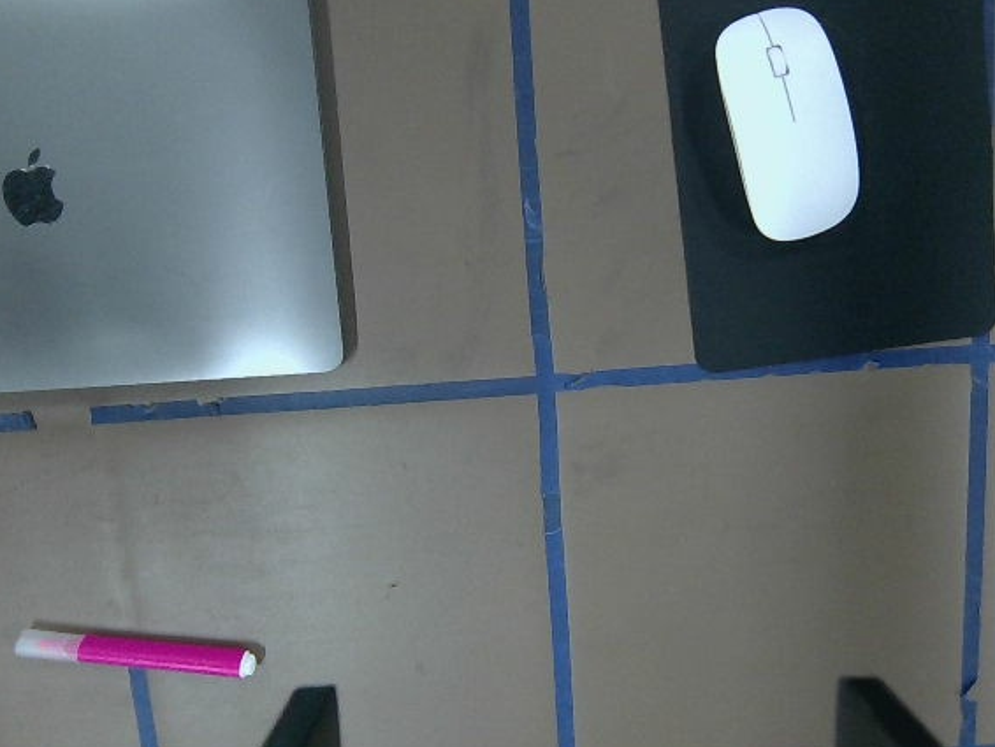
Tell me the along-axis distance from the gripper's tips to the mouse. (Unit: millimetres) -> 253 millimeters
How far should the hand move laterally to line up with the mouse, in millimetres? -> Right 116 millimeters
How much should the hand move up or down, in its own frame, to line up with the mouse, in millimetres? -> Up 184 millimeters
